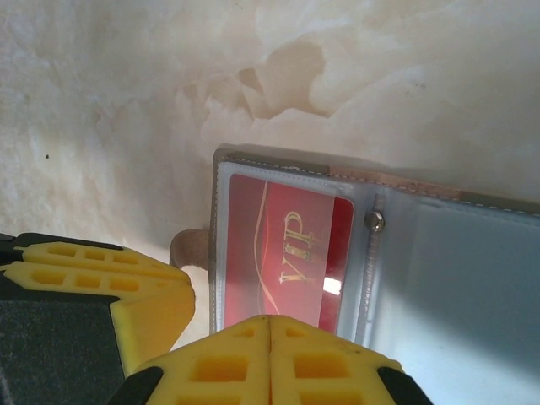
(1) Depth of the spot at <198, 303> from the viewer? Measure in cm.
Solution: Somewhere near 18.1 centimeters.
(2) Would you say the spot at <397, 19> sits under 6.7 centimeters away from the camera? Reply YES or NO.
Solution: NO.
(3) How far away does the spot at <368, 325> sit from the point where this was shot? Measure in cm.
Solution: Somewhere near 11.1 centimeters.
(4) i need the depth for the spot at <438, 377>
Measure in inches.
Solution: Roughly 3.9 inches.
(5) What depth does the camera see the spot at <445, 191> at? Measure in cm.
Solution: Roughly 9.8 centimeters.
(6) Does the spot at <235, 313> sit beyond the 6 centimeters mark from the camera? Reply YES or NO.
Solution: YES.
